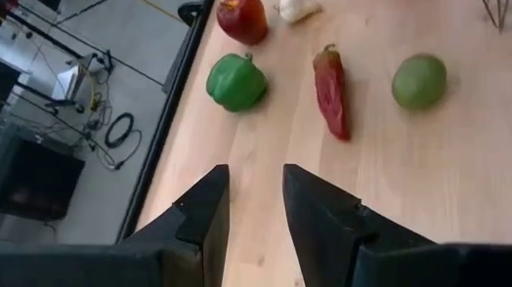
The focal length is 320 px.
### If the robot was trying to centre the green lime-looking fruit at (418, 82), did its aim overshoot to the right?
No.

### If the green lime-looking fruit at (418, 82) were knocked directly away from the green pepper at (236, 80), would it slide toward the right or left edge of the picture?
Right.

### A vertical line sweeps across the photo from left to right. Which does it reach last, the red apple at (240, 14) or the red chili at (327, 61)?
The red chili.

### In a left-right flipped copy of this picture, which side would the red chili at (327, 61) be on relative to the green pepper at (236, 80), left or right?
Left.

### If the image is read out row by row starting from the top, is the green pepper at (236, 80) reached before the red apple?
No.

### Under the rule 'ignore the green lime-looking fruit at (418, 82) unless it is the nearer of it and the red apple to the lens', is the green lime-looking fruit at (418, 82) ignored?
No.

